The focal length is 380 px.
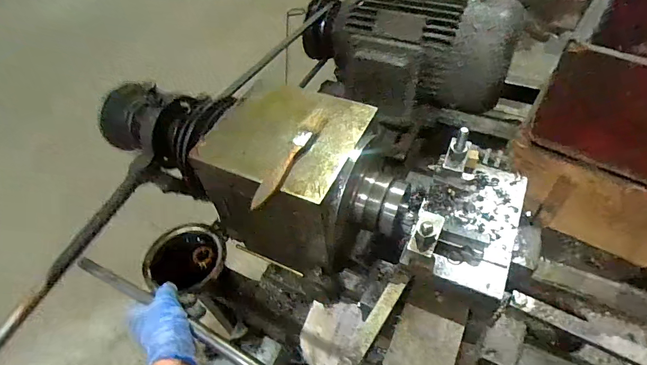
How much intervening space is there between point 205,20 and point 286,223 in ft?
3.652

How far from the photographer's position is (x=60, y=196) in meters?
0.765

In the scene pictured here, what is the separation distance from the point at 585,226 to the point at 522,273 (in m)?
0.188

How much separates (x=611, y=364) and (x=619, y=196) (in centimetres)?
23.4

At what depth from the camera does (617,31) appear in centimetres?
58.3

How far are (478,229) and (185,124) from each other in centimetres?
43.6

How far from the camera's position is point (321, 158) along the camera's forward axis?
41.2 cm

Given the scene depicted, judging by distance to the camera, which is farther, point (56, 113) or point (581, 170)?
point (56, 113)

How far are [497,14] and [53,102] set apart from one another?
84.9cm

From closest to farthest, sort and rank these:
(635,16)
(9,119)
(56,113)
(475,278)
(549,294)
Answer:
(475,278)
(549,294)
(635,16)
(9,119)
(56,113)

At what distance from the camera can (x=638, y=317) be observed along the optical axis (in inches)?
18.14

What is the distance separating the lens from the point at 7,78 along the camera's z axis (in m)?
0.648

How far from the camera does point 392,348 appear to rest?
16.21 inches

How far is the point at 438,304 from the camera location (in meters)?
0.444

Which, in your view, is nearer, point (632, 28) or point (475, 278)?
point (475, 278)

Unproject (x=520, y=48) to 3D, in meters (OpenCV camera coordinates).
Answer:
(0.522, -0.355, 0.999)

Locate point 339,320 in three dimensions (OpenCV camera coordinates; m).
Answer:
(0.024, 0.209, 0.572)

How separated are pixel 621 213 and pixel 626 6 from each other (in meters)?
0.305

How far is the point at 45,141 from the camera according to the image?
71.0cm

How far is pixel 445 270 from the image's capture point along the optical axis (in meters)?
0.424

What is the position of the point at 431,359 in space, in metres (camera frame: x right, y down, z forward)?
(0.114, 0.187, 0.399)

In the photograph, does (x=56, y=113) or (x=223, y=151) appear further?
(x=56, y=113)

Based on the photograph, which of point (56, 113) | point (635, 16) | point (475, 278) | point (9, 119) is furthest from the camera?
point (56, 113)
